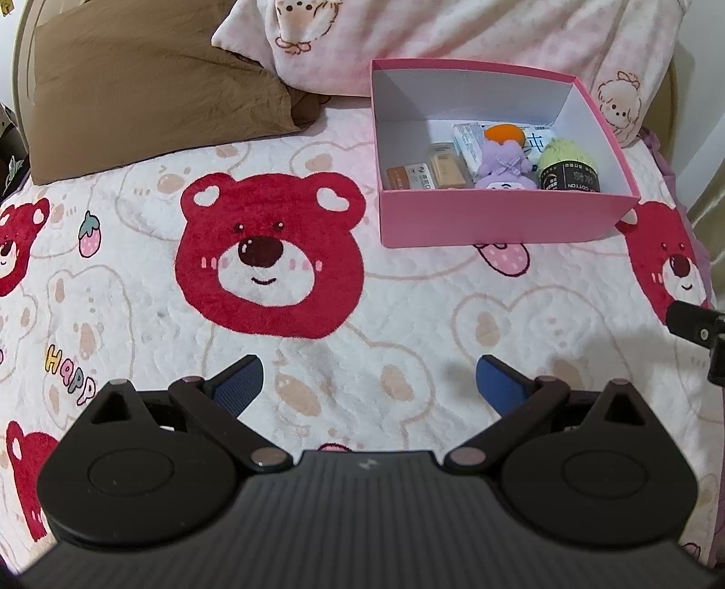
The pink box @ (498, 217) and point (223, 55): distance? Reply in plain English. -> Around 40.1 cm, point to point.
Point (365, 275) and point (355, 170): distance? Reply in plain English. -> Around 14.3 cm, point to point.
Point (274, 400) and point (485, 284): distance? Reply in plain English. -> Around 24.6 cm, point to point.
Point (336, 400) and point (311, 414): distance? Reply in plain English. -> Around 2.7 cm, point to point.
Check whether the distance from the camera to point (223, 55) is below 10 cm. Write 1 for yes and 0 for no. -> 0
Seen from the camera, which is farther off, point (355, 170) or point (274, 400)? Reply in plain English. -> Probably point (355, 170).
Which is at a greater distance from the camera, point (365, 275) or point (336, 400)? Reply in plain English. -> I'd go with point (365, 275).
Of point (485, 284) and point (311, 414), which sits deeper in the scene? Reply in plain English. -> Point (485, 284) sits farther back.
